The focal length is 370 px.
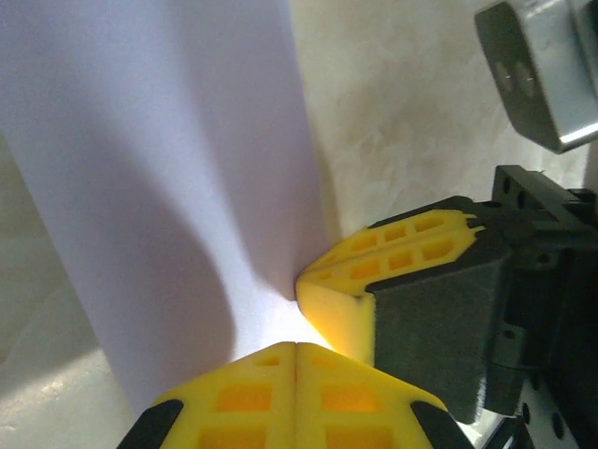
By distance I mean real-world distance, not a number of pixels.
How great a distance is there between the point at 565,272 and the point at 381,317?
4.9 centimetres

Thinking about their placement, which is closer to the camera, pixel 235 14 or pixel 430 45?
pixel 235 14

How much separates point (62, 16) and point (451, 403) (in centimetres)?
14.5

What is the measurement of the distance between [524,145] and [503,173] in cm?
13.3

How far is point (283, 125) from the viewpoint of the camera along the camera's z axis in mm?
122

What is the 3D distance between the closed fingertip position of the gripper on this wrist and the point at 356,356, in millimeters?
30

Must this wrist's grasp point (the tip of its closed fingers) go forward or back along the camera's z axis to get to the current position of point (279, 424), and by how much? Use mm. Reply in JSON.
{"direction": "back", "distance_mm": 36}

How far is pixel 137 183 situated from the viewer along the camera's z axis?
97 mm

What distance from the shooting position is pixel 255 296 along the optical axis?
129mm

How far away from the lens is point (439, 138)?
0.596 feet

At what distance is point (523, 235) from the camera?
0.098 meters

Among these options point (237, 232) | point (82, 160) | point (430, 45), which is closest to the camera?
point (82, 160)

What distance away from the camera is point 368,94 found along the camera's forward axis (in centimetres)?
14.5

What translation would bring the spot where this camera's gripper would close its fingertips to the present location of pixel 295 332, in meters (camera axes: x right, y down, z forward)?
(0.000, 0.007, 0.051)

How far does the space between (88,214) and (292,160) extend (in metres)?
0.066

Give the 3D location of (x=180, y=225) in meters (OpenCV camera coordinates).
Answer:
(-0.033, -0.001, 0.107)

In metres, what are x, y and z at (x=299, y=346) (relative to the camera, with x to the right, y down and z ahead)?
(0.002, 0.028, 0.088)

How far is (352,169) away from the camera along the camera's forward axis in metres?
0.147

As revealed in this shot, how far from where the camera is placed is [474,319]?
3.92 inches

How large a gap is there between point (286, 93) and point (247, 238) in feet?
0.163

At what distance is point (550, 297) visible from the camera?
0.328 ft

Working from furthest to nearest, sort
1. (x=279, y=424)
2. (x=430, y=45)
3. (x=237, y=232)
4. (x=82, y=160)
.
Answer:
1. (x=430, y=45)
2. (x=237, y=232)
3. (x=82, y=160)
4. (x=279, y=424)

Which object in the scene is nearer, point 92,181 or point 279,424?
point 279,424

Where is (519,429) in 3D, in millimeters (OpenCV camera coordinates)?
(211, 188, 338)

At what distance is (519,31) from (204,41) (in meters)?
0.079

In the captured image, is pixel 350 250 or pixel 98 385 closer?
pixel 98 385

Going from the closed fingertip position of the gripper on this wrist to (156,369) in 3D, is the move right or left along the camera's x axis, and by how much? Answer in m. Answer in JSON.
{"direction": "left", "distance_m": 0.042}
